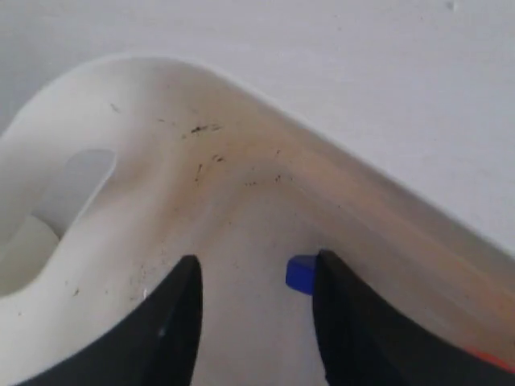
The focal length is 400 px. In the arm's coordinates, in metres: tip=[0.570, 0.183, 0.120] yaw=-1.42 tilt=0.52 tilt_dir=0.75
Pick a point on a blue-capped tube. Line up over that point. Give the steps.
Blue-capped tube: pixel (300, 275)
Where the gripper would land: (315, 248)
Gap right in the picture: about -0.008 m
Gap up in the picture: about -0.016 m
Picture right, in the arm's axes = (cos(yaw), sin(yaw)) = (cos(-1.42), sin(-1.42)) = (0.150, -0.989)
Picture up, in the arm's axes = (-sin(yaw), cos(yaw)) = (0.989, 0.150)
Move = gap right * picture right + gap up * picture up = -0.008 * (0.150, -0.989) + (-0.016) * (0.989, 0.150) = (-0.017, 0.006) m
New position = tip + move = (0.570, 0.183) + (-0.017, 0.006) = (0.553, 0.189) m
Length of the move = sqrt((-0.017)^2 + 0.006^2) = 0.018 m
Lined up before moving (within 0.02 m)? 0.018 < 0.02, so yes
